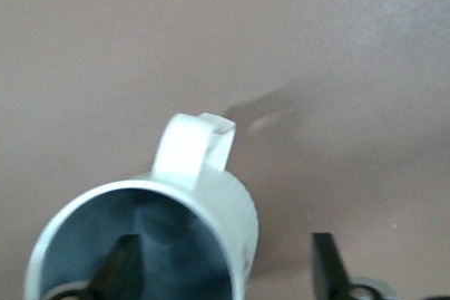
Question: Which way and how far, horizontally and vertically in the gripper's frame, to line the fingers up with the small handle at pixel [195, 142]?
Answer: Shift 13 mm to the left and 40 mm up.

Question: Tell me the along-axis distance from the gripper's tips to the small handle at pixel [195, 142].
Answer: About 9 mm along the axis.

